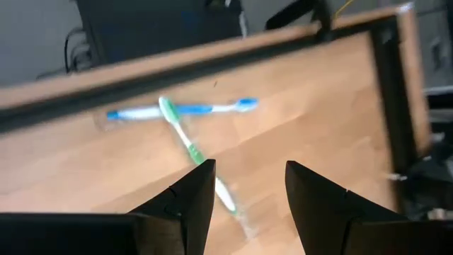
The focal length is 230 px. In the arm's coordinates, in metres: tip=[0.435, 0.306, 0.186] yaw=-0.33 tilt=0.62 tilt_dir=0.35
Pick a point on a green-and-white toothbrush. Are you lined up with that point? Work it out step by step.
Green-and-white toothbrush: at (167, 107)
Where the gripper would land, going straight down: (161, 149)
Offset right in the picture ≈ 0.003 m
Offset up in the picture ≈ 0.049 m
Picture right, in the arm's axes = (cos(yaw), sin(yaw)) = (cos(-0.33), sin(-0.33)) = (0.946, -0.324)
Picture up, in the arm's axes = (-sin(yaw), cos(yaw)) = (0.324, 0.946)
Move = offset right × picture right + offset up × picture up = 0.003 × (0.946, -0.324) + 0.049 × (0.324, 0.946) = (0.019, 0.045) m
Target = tip + move = (0.435, 0.306) + (0.019, 0.045) = (0.454, 0.351) m
Distance to move = √(0.019² + 0.045²) = 0.049 m
Lined up (within 0.02 m)? 0.049 ≥ 0.02, so no
